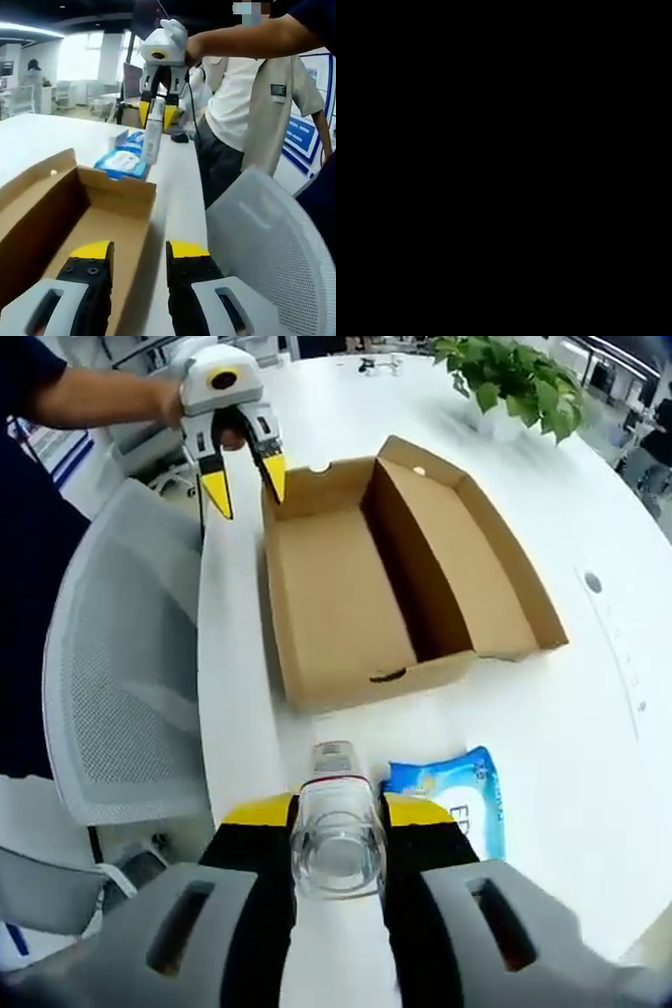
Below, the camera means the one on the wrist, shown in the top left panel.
Query: Is the blue packet at (x=121, y=163) located more distant from the camera compared to the open shoe box at (x=51, y=220)? Write 1 for yes and 0 for no.
Result: 1
Query: Which is closer: pixel (x=250, y=53), pixel (x=123, y=142)?
Result: pixel (x=250, y=53)
Query: Roughly how far is pixel (x=16, y=209) from the open shoe box at (x=51, y=220) in the actual scene in centimetres?
Result: roughly 11.2 centimetres
Query: Pixel (x=153, y=295) is how far from the camera in centimetres?
Result: roughly 18.8 centimetres
Query: How much distance separates the camera from pixel (x=72, y=58) in centimetres?
Result: roughly 374.0 centimetres
Query: I'd like the distance from the camera to pixel (x=16, y=209). Use centimetres.
Result: roughly 21.5 centimetres
Query: Pixel (x=41, y=131) is less than 90 centimetres from camera, true? Write 1 for yes and 0 for no.
Result: 1
